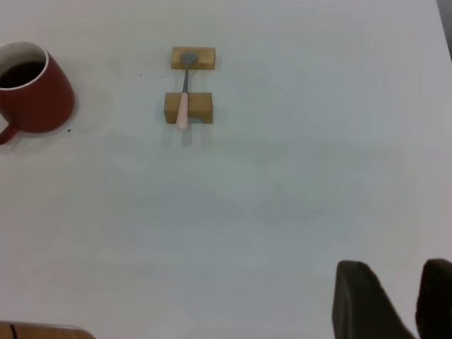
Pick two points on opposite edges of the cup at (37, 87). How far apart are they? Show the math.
True size ≈ 10.7 cm
Edges: (37, 45), (37, 133)
Apparent size = 133 - 45 = 88 px
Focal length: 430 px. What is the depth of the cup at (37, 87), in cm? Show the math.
Depth = focal length * true size / apparent size = 430 * 10.7 / 88 = 52.3 cm
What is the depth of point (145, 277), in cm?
46.9
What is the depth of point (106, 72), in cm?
61.0
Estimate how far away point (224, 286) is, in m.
0.466
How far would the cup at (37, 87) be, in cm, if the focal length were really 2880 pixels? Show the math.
Depth = focal length * true size / apparent size = 2880 * 10.7 / 88 = 350.2 cm
